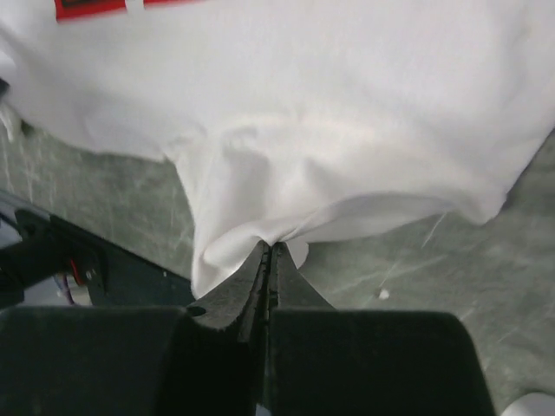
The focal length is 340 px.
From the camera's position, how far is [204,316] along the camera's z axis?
2.77 inches

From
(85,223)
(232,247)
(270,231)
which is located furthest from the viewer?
(85,223)

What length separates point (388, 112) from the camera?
0.659 ft

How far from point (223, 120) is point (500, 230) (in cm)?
20.1

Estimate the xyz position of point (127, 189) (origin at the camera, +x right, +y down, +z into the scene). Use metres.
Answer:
(-0.166, -0.018, 0.360)

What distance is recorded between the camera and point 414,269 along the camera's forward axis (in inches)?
8.98

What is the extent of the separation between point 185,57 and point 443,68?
0.185 meters

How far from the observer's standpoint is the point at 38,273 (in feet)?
1.426

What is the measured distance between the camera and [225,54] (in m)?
0.242

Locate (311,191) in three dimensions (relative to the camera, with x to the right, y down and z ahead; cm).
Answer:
(1.9, -1.0, 23.5)

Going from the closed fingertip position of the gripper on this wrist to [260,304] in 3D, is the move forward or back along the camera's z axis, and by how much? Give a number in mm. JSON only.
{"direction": "back", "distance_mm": 65}

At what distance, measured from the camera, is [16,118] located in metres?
0.426

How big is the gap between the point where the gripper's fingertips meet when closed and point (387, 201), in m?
0.094

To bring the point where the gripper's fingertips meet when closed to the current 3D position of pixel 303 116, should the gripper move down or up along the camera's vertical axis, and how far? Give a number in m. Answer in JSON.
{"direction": "up", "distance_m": 0.079}

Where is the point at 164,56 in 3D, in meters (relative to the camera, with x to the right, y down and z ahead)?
(-0.096, -0.119, 0.271)

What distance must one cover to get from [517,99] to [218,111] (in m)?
0.193

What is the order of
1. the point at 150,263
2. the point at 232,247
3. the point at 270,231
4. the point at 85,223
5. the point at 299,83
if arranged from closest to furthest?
the point at 270,231 → the point at 232,247 → the point at 299,83 → the point at 150,263 → the point at 85,223

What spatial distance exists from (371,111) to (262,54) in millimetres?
84

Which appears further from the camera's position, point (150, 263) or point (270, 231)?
point (150, 263)

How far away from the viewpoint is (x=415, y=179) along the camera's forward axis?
0.668 feet

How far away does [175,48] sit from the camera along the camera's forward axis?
0.262 m

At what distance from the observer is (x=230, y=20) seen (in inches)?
8.99

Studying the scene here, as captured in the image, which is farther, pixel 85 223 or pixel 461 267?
pixel 85 223

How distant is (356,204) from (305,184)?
42mm

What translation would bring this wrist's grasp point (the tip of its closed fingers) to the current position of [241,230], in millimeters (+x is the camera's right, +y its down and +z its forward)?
(-19, -5, 42)

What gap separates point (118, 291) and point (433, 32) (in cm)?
44.5
